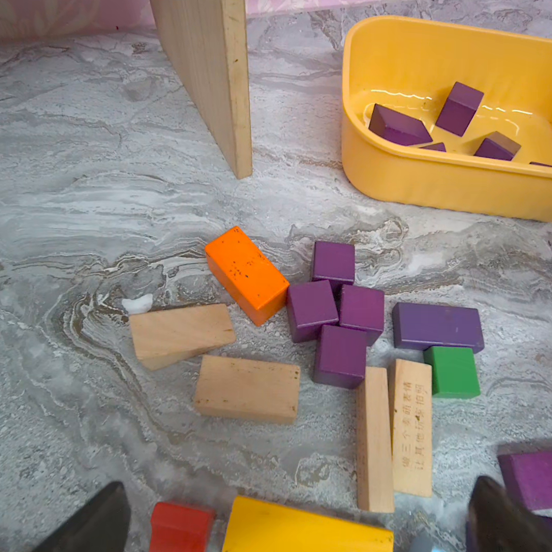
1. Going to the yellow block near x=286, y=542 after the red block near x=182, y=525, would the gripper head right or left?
right
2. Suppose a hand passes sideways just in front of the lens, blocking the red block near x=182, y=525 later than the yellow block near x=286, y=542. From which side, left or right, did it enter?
right
